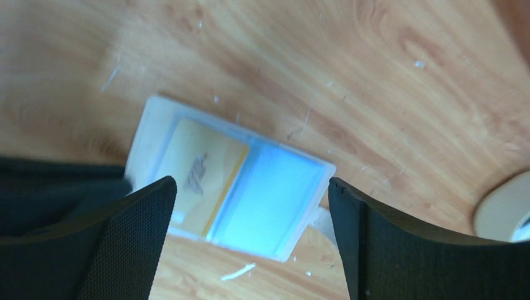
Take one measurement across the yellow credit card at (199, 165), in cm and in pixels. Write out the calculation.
True size ≈ 8.5 cm
Opposite edges: (172, 226), (215, 131)
Size in pixels = √((215 - 172)² + (226 - 131)²) = 104 px
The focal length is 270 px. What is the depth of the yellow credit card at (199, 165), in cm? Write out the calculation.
Depth = focal length · true size / size in pixels = 270 · 8.5 / 104 = 22.1 cm
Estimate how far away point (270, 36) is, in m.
0.189
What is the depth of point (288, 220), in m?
0.242
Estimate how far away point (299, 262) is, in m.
0.263
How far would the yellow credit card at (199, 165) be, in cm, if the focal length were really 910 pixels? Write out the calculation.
Depth = focal length · true size / size in pixels = 910 · 8.5 / 104 = 74.4 cm
